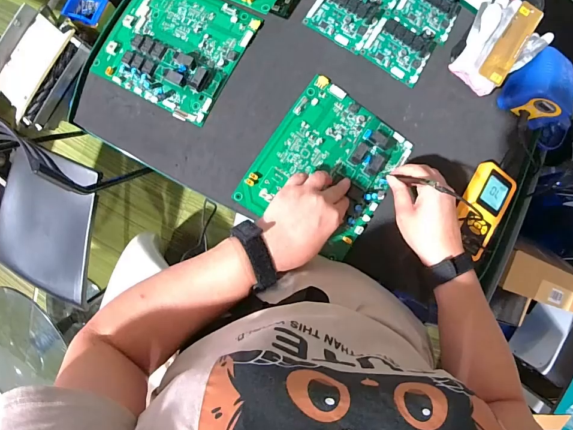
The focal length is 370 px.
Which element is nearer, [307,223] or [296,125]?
[307,223]

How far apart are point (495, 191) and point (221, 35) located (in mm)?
458

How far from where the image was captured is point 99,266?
4.254 feet

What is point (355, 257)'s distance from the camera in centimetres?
50.5

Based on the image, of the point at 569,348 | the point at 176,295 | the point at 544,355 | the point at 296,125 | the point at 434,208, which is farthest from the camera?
the point at 544,355

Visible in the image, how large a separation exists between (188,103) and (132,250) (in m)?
0.58

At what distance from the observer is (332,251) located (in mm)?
500

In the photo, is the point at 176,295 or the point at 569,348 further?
the point at 569,348

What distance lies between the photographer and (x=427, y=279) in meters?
0.40

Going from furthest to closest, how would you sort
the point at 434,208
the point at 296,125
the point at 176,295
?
the point at 296,125 → the point at 434,208 → the point at 176,295

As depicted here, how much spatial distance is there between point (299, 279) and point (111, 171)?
114.1 centimetres

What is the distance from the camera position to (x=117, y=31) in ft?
1.48

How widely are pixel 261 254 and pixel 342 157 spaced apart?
0.663 ft

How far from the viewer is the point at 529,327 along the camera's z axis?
1.03m

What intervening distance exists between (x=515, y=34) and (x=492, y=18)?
44 millimetres

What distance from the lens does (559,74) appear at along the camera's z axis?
394 mm

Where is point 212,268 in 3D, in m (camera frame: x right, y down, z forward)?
(-0.072, 0.051, 0.349)

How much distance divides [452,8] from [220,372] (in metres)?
0.57

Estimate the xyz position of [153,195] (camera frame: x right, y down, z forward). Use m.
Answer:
(-0.503, -0.066, 1.324)

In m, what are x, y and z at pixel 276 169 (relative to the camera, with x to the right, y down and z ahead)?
(-0.013, -0.059, 0.484)

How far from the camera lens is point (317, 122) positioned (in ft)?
1.58

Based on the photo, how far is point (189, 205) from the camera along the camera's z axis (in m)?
1.32
